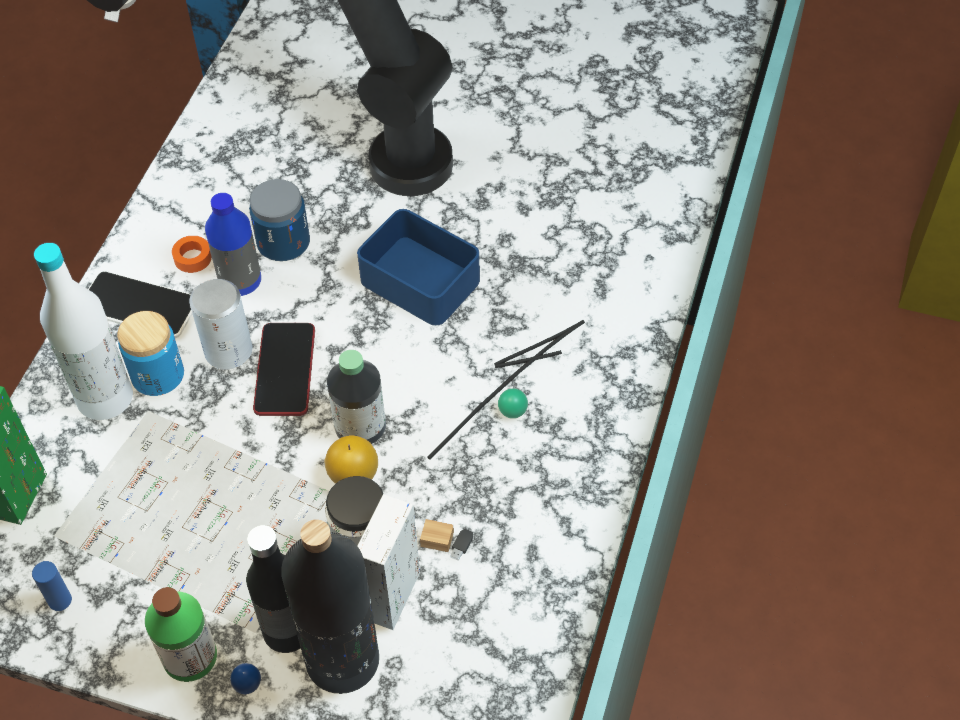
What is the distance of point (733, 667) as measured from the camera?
2669 millimetres

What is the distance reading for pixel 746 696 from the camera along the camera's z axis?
2.636m

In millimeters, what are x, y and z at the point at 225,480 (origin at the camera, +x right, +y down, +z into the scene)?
(-327, 155, 1858)

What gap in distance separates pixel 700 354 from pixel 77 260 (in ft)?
6.220

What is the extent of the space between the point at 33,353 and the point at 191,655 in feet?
5.323

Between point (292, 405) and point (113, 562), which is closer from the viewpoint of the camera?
point (113, 562)

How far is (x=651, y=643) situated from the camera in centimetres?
269.9

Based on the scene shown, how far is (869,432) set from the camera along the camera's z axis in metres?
2.963

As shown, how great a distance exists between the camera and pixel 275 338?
1.979 metres

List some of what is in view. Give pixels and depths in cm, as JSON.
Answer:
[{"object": "block", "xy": [437, 535], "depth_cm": 178.6}]

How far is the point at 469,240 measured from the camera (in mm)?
2087

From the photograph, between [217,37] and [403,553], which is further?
[217,37]

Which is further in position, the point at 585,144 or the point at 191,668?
the point at 585,144

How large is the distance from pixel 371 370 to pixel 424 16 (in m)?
0.800

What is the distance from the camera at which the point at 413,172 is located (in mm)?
2118

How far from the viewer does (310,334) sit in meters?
1.982

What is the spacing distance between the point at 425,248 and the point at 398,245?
3.9 cm

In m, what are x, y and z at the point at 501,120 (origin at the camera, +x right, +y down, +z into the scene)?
(0.033, -0.369, 2.226)
